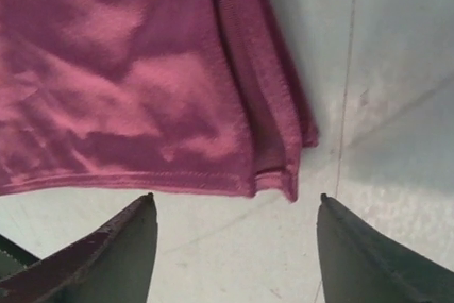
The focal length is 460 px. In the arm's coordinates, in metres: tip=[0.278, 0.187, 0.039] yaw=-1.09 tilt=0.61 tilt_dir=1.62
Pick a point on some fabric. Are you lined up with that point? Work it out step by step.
Fabric: at (69, 11)
Where the gripper would land if lowered vertically: (268, 168)
Error right in the picture ~ -0.093 m
Error up in the picture ~ 0.038 m
Picture right, in the arm's axes = (cos(yaw), sin(yaw)) = (cos(-1.09), sin(-1.09)) = (0.462, -0.887)
Picture up, in the arm's axes = (-sin(yaw), cos(yaw)) = (0.887, 0.462)
Move = error right * picture right + error up * picture up = -0.093 * (0.462, -0.887) + 0.038 * (0.887, 0.462) = (-0.009, 0.100) m
New position = tip + move = (0.278, 0.187) + (-0.009, 0.100) = (0.269, 0.287) m
Length of the move = sqrt((-0.009)**2 + 0.100**2) = 0.100 m
Lined up (within 0.02 m)? 0.100 >= 0.02, so no
